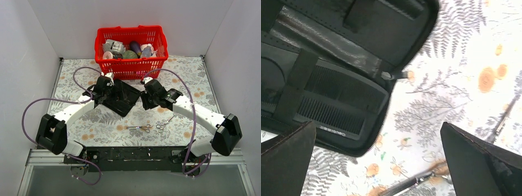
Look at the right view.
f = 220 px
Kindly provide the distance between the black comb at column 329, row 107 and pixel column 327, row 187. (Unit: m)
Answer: 0.101 m
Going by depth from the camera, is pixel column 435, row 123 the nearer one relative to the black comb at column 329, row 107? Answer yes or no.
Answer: no
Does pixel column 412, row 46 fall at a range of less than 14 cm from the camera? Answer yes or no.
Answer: no
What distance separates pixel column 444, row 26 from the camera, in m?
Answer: 0.309 m
